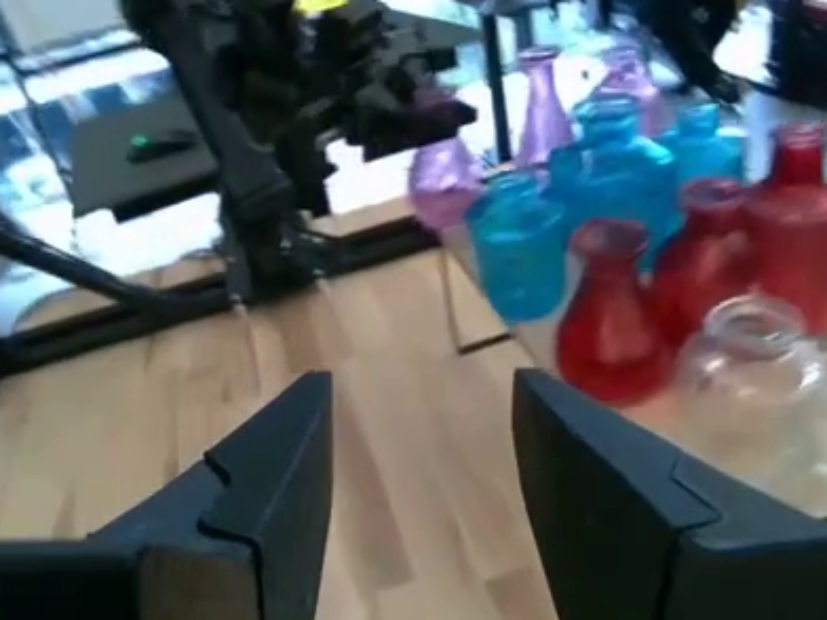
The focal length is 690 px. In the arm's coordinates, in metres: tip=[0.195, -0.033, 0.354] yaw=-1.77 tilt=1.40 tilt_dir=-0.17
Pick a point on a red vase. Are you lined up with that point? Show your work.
Red vase: at (612, 353)
Spot straight below the gripper: below the picture
Gap right in the picture ~ 0.093 m
Gap up in the picture ~ 0.219 m
Picture right, in the arm's axes = (cos(yaw), sin(yaw)) = (cos(-1.77), sin(-1.77)) = (-0.198, -0.980)
Picture up, in the arm's axes = (-sin(yaw), cos(yaw)) = (0.980, -0.198)
Move = gap right * picture right + gap up * picture up = 0.093 * (-0.198, -0.980) + 0.219 * (0.980, -0.198) = (0.196, -0.135) m
New position = tip + move = (0.195, -0.033) + (0.196, -0.135) = (0.391, -0.168) m
Distance to move = sqrt(0.196**2 + (-0.135)**2) = 0.238 m
Lined up (within 0.02 m)? 0.238 >= 0.02, so no
